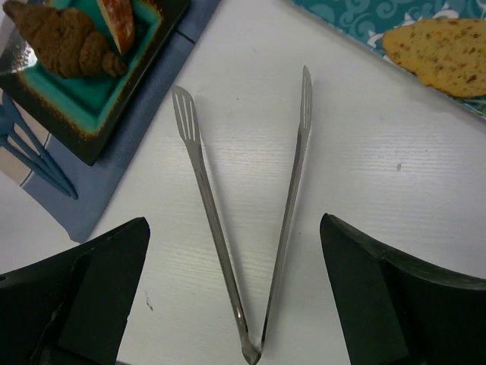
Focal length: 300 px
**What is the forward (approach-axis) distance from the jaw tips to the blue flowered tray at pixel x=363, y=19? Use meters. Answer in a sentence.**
The axial distance from the jaws to the blue flowered tray at pixel x=363, y=19 is 0.204 meters.

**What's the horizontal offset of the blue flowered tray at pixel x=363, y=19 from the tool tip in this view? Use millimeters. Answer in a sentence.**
The TCP must translate sideways to align with the blue flowered tray at pixel x=363, y=19, by 113 millimeters right.

